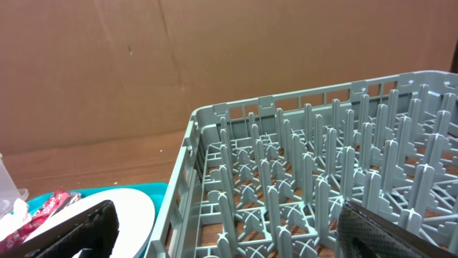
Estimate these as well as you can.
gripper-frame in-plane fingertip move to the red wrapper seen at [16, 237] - 304 mm left, 211 mm down
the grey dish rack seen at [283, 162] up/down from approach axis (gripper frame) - 157 mm down
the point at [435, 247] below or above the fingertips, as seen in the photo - below
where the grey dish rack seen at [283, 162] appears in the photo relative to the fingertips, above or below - above
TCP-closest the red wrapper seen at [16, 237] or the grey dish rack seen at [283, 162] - the grey dish rack
